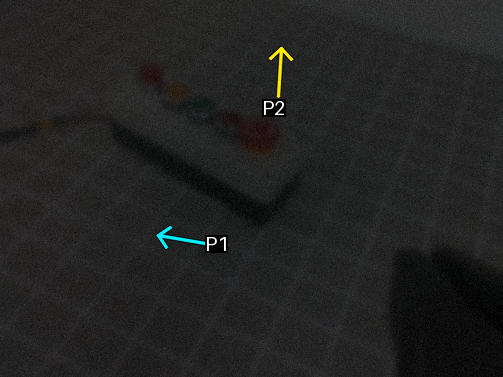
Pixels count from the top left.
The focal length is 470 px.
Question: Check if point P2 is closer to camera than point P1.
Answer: Nope

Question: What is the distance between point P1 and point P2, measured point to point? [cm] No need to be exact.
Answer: 37 centimetres

